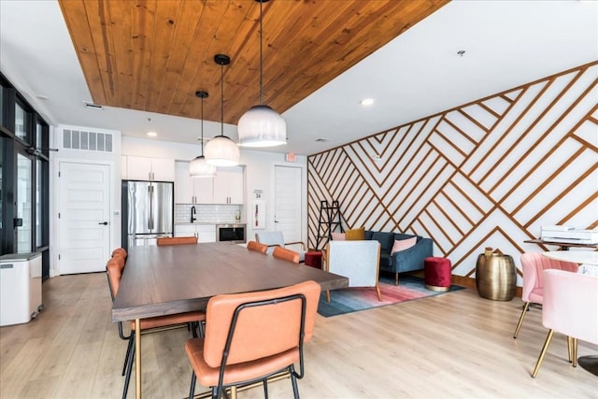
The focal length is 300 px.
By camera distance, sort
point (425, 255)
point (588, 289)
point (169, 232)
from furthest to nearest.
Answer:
point (169, 232), point (425, 255), point (588, 289)

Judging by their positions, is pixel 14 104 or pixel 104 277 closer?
pixel 14 104

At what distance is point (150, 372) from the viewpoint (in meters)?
2.01

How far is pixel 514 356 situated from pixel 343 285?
165cm

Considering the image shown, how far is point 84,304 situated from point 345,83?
392cm

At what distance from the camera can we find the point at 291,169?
7672mm

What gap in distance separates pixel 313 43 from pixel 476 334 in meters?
2.79

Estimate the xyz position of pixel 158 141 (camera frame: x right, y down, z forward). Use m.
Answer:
(-2.81, -1.16, 6.02)

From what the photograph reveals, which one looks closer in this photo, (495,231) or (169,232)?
(495,231)

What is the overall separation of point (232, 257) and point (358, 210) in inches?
166

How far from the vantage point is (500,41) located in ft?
8.59

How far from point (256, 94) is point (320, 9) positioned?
1.52 metres

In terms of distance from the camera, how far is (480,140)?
4035 mm

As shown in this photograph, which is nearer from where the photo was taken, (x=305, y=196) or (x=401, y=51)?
(x=401, y=51)

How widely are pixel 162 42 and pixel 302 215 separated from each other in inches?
227

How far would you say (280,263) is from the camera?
2.12 metres

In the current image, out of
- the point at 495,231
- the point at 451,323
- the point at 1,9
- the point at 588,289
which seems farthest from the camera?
the point at 495,231

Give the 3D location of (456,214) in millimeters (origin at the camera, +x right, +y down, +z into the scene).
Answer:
(2253, 214, 4320)

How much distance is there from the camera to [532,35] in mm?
2543

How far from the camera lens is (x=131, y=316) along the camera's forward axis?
1136 millimetres

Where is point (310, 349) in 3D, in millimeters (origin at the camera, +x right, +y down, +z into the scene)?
(91, 1162, 2346)

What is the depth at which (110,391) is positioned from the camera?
5.84 feet

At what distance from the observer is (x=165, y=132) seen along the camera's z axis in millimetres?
5395
